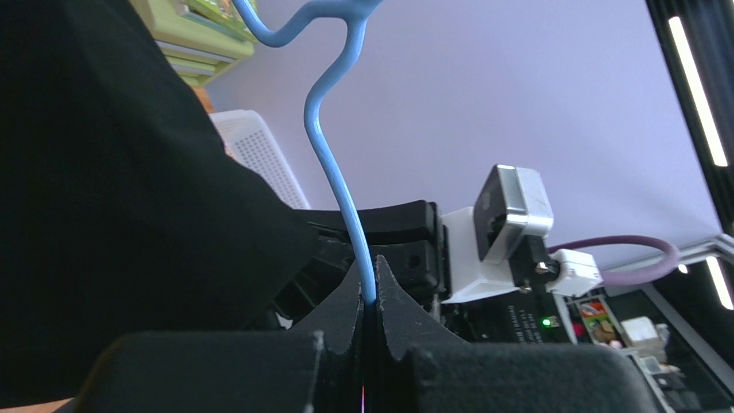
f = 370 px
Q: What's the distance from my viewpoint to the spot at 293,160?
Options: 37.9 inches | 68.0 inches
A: 37.9 inches
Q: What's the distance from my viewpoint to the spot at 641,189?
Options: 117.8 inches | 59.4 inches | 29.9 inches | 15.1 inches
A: 29.9 inches
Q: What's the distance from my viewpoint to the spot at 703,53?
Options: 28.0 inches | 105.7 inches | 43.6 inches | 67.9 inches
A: 105.7 inches
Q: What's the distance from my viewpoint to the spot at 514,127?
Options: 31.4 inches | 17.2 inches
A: 31.4 inches
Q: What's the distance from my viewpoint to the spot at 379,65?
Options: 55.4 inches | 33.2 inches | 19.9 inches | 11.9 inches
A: 33.2 inches
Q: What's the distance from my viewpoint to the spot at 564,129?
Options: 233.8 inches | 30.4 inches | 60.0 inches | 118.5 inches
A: 30.4 inches
